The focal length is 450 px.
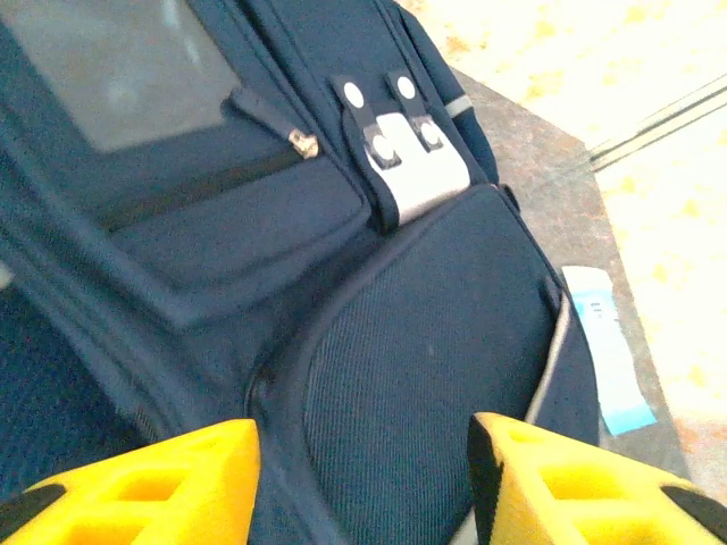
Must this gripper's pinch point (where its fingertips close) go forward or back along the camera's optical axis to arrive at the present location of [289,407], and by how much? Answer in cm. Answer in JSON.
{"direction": "forward", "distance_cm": 5.2}

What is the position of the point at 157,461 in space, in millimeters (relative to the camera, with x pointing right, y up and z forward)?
(-33, -31, 73)

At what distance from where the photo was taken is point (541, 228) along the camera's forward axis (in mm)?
498

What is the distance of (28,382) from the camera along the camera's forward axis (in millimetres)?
122

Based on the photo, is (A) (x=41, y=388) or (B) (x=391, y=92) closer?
(A) (x=41, y=388)

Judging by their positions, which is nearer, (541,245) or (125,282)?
(125,282)

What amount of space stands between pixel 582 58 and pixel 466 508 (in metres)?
0.536

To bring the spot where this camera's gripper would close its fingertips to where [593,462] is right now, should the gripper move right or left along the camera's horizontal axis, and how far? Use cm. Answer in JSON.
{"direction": "right", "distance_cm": 3.6}

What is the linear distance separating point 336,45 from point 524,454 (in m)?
0.244

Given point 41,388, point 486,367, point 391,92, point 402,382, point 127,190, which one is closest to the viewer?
point 41,388

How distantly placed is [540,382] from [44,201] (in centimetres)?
23.8

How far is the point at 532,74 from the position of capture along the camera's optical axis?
1.761 ft

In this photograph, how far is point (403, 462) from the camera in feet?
0.544

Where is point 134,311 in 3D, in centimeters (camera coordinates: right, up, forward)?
(-6.6, -1.1, 13.2)

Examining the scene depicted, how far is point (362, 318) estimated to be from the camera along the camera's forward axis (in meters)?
0.177

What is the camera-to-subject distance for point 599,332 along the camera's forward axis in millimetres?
475

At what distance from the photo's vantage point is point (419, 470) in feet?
0.556

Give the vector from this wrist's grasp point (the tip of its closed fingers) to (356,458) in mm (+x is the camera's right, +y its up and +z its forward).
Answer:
(-2, -29, 60)

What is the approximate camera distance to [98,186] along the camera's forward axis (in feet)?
0.462

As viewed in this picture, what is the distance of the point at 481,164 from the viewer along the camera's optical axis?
0.339 metres

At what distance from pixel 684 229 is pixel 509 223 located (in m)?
0.471

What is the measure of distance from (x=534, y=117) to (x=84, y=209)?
588 mm

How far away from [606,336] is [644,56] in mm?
338

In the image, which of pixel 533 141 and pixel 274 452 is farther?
pixel 533 141

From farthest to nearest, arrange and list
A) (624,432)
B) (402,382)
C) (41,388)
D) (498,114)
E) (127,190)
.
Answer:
(498,114) → (624,432) → (402,382) → (127,190) → (41,388)

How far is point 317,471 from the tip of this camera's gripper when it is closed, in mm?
60

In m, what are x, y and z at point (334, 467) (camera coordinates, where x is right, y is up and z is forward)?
(-0.008, -0.064, 0.148)
